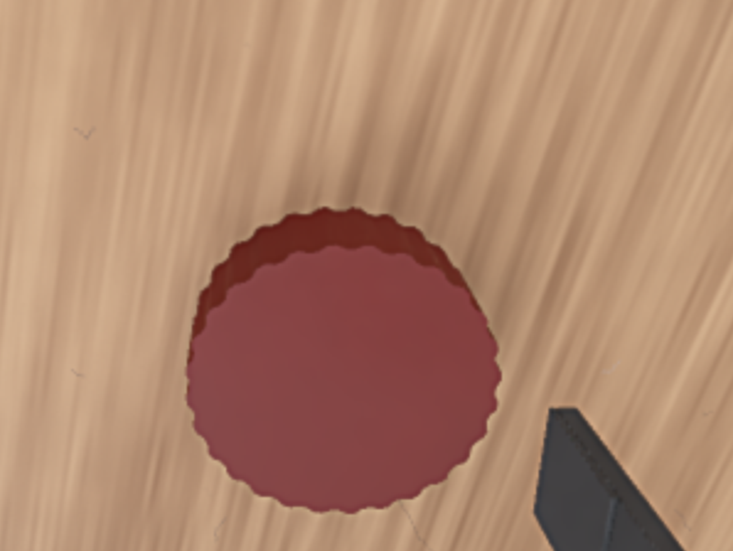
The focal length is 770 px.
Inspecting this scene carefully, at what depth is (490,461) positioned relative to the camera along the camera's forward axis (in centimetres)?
16.5

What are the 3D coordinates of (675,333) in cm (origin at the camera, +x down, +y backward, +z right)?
(1.0, -15.7, 5.6)

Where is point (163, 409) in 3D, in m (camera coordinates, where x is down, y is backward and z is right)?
(0.026, -0.150, -0.040)

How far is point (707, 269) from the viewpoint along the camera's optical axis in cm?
15.1

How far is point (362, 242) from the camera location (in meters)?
0.12

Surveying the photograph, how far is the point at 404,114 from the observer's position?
5.13 inches

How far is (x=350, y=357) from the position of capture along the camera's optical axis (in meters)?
0.13

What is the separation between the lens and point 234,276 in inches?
4.90

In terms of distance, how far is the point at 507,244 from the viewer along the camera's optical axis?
0.472 ft

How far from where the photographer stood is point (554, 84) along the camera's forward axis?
0.432 ft
